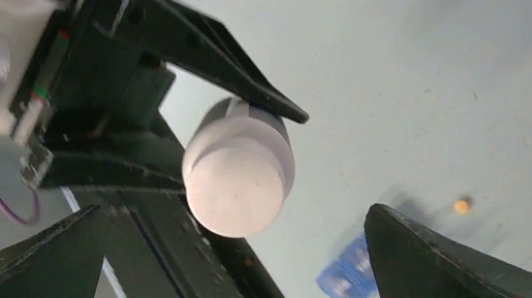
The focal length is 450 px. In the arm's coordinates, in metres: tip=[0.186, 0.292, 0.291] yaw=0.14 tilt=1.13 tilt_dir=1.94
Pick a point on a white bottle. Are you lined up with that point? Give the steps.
White bottle: pixel (238, 163)
Where the gripper would land if lowered vertically: (267, 217)
Gap right in the picture ≈ -0.007 m
Gap up in the picture ≈ 0.020 m
Picture right, in the arm's axes = (cos(yaw), sin(yaw)) = (cos(0.14), sin(0.14)) = (0.990, 0.140)
Picture up, in the arm's axes = (-sin(yaw), cos(yaw)) = (-0.140, 0.990)
Move = gap right × picture right + gap up × picture up = -0.007 × (0.990, 0.140) + 0.020 × (-0.140, 0.990) = (-0.010, 0.019) m
New position = tip + move = (0.186, 0.292) + (-0.010, 0.019) = (0.176, 0.311) m
Length of the move = √((-0.010)² + 0.019²) = 0.021 m
Lined up (within 0.02 m)? 0.021 ≥ 0.02, so no
